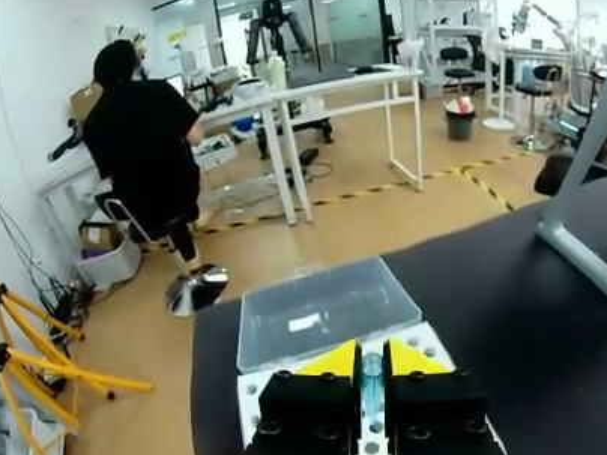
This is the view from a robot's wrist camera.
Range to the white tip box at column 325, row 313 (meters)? 0.28
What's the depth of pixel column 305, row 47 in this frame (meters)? 2.66
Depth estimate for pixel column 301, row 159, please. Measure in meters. 2.60
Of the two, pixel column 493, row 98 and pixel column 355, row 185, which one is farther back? pixel column 493, row 98
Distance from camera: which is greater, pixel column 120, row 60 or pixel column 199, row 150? pixel column 199, row 150
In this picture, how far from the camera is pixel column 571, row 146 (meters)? 1.88
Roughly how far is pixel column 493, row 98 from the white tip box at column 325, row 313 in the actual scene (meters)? 3.96
